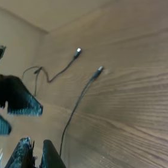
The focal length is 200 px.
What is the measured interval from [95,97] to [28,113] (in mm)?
270

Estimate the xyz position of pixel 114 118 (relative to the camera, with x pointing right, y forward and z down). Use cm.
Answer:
(6.7, 46.9, 7.6)

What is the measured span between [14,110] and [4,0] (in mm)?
780

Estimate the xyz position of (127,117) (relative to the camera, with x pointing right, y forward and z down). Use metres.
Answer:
(0.088, 0.442, 0.070)

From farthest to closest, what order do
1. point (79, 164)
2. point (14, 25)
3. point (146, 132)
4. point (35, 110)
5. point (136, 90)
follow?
1. point (14, 25)
2. point (79, 164)
3. point (136, 90)
4. point (146, 132)
5. point (35, 110)

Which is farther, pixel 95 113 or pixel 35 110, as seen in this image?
pixel 95 113

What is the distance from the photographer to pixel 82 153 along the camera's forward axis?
0.508 meters

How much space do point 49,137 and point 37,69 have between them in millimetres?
454

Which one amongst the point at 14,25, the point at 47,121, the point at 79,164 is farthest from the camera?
the point at 14,25

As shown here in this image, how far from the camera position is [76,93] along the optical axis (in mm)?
627

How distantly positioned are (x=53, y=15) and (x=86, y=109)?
1.717 ft

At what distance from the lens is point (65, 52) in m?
0.803

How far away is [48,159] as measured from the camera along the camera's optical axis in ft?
0.231

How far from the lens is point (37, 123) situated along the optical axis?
77.8 centimetres

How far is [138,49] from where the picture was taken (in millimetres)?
492

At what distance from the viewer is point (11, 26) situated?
1013mm

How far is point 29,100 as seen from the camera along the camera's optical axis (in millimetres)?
300

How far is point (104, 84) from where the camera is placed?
541mm

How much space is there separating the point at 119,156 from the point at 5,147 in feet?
2.448

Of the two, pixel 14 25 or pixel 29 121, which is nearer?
pixel 29 121

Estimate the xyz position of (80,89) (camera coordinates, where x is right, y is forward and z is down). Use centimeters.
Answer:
(-1.3, 61.9, 1.8)

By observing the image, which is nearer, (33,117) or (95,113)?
(95,113)

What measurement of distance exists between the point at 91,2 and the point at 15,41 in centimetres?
51.3
